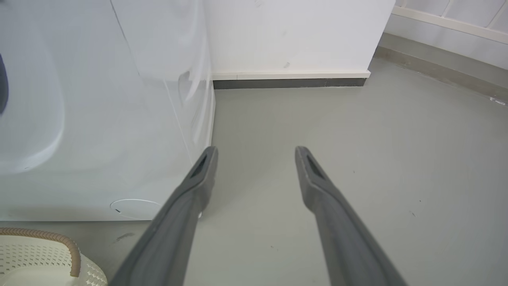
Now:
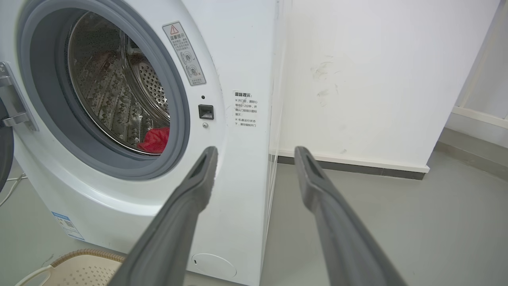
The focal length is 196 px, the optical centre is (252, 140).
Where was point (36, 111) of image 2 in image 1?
out of view
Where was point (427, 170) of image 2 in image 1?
[368, 74]
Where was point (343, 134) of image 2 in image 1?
[283, 42]
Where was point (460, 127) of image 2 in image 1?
[398, 30]
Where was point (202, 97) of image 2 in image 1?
out of view
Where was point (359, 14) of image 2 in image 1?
out of view
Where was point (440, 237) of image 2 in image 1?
[378, 136]
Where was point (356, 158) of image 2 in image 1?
[300, 71]
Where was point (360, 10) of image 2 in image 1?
out of view
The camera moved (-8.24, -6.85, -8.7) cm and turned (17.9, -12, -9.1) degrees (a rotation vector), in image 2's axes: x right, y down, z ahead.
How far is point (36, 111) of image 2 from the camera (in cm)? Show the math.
Same point in image 1: out of view, so can't triangulate
Estimated depth ≈ 37.2 cm
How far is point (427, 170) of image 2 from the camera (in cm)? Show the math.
Same point in image 1: (368, 74)
Lens distortion: too large to triangulate
Estimated depth ≈ 84.1 cm
